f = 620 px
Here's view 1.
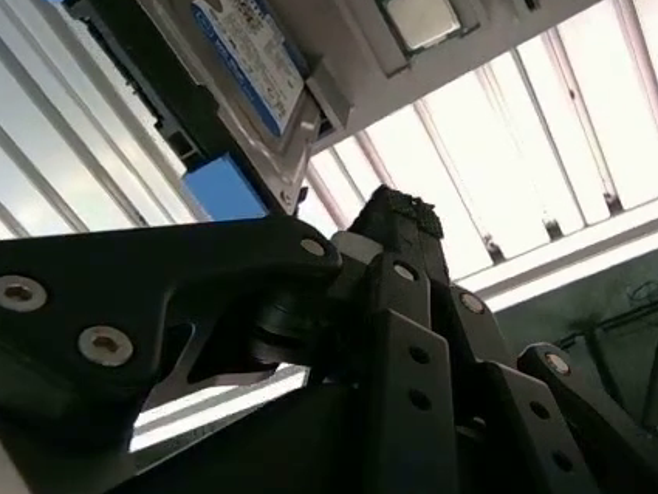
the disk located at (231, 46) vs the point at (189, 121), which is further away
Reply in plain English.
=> Between the disk located at (231, 46) and the point at (189, 121), the more distant from the lens is the disk located at (231, 46).
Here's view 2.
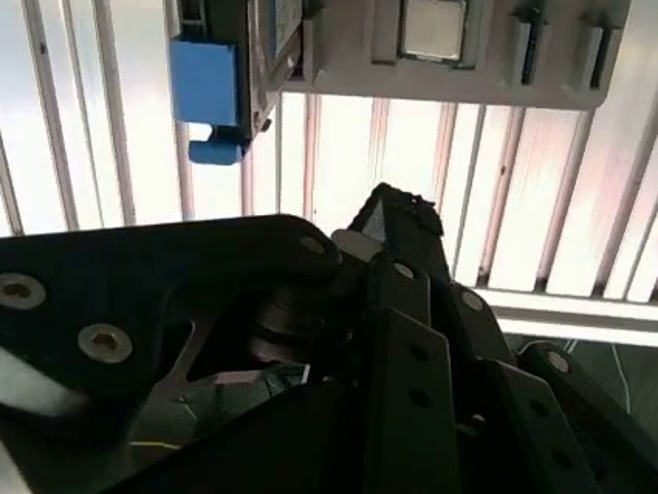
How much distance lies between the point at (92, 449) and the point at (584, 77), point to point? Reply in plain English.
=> Measured in 3D, the distance from the point at (92, 449) to the point at (584, 77) is 30.9 cm.
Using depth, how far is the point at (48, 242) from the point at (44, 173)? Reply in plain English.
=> A straight line from the point at (48, 242) to the point at (44, 173) would be 35.8 cm long.
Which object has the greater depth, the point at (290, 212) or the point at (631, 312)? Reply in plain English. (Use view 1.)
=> In terms of distance to the camera, between the point at (290, 212) and the point at (631, 312) the larger belongs to the point at (631, 312).
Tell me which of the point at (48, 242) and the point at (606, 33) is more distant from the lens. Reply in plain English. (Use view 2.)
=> Out of the point at (48, 242) and the point at (606, 33), the one further from the camera is the point at (606, 33).
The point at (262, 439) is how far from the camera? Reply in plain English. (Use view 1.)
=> The distance between the camera and the point at (262, 439) comes out to 7.5 cm.
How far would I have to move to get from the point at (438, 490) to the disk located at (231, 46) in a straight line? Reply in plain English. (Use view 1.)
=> The distance of the point at (438, 490) from the disk located at (231, 46) is about 21.1 cm.
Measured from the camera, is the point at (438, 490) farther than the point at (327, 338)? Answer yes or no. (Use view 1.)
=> no
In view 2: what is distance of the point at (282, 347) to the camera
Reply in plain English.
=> The distance from the camera to the point at (282, 347) is 11.0 cm.
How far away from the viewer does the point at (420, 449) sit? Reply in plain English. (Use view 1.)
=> The photo places the point at (420, 449) at a depth of 7.4 cm.
